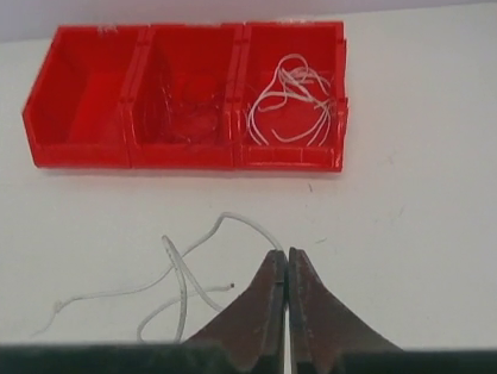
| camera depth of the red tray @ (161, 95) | 57.7 cm |
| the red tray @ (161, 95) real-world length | 36.0 cm |
